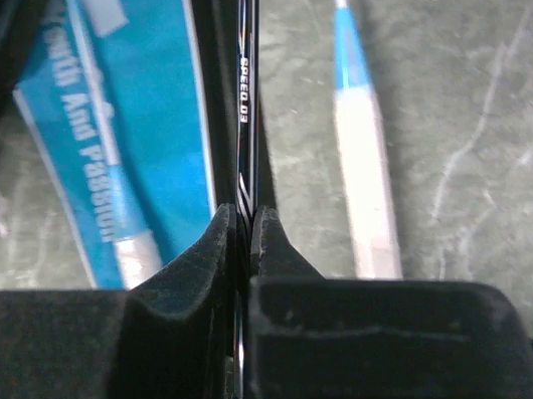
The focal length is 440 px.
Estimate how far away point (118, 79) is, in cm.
28.7
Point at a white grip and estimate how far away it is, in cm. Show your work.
Pixel: (360, 140)
Opposite edges: (343, 187), (388, 181)
Apparent span = √((388 − 343)² + (187 − 181)²) = 45 px
Physical span ≈ 2.6 cm
Depth = focal length × physical span ÷ apparent span = 440 × 2.6 ÷ 45 = 25.4 cm
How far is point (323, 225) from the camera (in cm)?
28.2
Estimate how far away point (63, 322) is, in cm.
3.2
